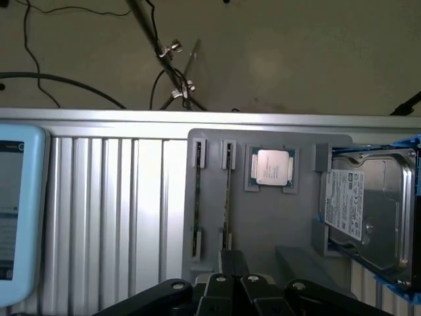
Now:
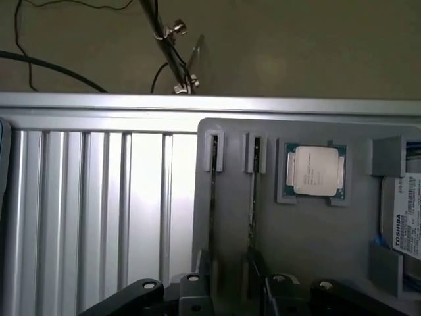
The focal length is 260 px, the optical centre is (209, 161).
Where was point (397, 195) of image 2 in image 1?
[327, 184]
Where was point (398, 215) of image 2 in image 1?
[327, 199]
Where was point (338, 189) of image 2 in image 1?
[288, 181]
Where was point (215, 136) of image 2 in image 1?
[199, 142]
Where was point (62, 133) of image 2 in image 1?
[86, 139]
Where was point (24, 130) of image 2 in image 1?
[59, 137]
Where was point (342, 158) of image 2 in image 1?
[291, 158]
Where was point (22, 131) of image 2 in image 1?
[57, 138]
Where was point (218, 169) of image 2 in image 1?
[201, 166]
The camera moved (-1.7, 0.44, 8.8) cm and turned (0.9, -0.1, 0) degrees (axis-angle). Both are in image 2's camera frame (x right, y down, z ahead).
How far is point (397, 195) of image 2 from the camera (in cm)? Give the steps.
Match in image 1: (327, 184)
Lens distortion: small
Corrected for the turn = (327, 184) rotated by (-0.9, 0.1, 0) degrees = (328, 188)
Disparity in x = 328 - 397 = -69 px
Pixels from centre = 328 - 209 = 119 px
Depth = (focal length * move right - pixels from centre * move ahead) / disparity = (260 * (-1.7) - 119 * 8.8) / (-69) = (-442 - 1047.2) / (-69) = -1489.2 / (-69) = 21.6 cm
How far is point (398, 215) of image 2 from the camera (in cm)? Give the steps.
Match in image 1: (327, 199)
Lens distortion: small
Corrected for the turn = (327, 199) rotated by (-0.9, 0.1, 0) degrees = (328, 203)
Disparity in x = 328 - 398 = -70 px
Pixels from centre = 328 - 209 = 119 px
Depth = (focal length * move right - pixels from centre * move ahead) / disparity = (260 * (-1.7) - 119 * 8.8) / (-70) = (-442 - 1047.2) / (-70) = -1489.2 / (-70) = 21.3 cm
